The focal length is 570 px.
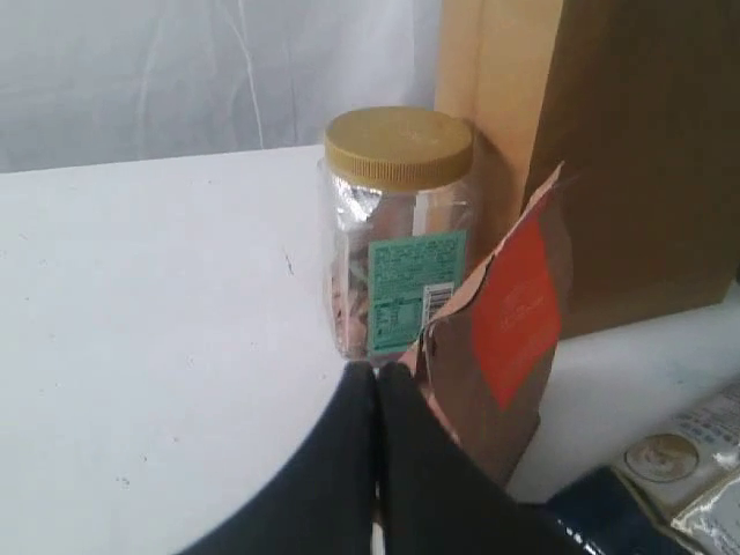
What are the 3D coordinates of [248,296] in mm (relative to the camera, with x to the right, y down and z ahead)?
(-100, 37, 471)

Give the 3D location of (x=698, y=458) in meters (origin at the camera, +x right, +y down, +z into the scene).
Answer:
(0.178, 0.111, 0.310)

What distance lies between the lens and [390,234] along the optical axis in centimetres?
34.1

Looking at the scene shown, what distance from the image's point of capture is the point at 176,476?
329 mm

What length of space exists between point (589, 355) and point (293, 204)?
1.090ft

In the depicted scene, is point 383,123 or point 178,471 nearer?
point 178,471

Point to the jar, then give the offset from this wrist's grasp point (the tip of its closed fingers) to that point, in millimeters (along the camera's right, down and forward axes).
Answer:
(399,231), offset (17, -44, 221)

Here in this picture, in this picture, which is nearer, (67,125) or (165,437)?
(165,437)

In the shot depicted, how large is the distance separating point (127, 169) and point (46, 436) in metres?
0.394

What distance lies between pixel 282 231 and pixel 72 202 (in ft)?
0.765

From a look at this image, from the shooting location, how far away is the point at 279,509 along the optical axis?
2.67 inches

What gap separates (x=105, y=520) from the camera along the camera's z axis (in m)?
0.306

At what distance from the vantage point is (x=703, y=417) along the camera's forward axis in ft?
1.109

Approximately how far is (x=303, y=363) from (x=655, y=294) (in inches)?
10.64

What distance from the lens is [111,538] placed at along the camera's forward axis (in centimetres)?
29.8

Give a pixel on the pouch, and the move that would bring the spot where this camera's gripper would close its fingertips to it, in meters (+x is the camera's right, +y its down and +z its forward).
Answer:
(498, 324), offset (0.056, 0.000, 0.132)

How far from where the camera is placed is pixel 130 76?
2.365ft

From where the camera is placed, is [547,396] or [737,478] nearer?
[737,478]

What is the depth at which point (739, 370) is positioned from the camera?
0.408 m
